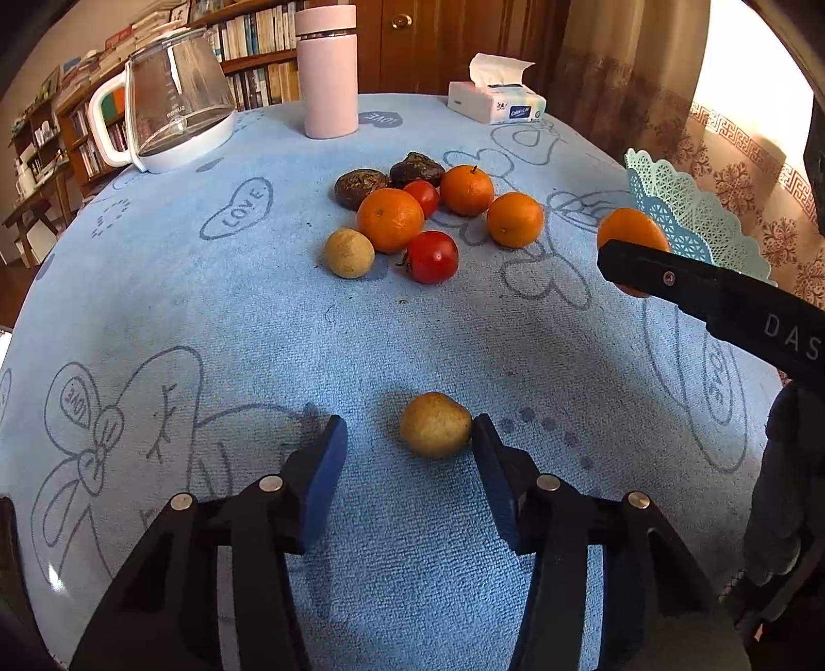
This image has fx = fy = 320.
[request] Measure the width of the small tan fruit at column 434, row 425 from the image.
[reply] approx. 1.1 in
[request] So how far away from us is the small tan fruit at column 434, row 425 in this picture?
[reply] approx. 4.3 in
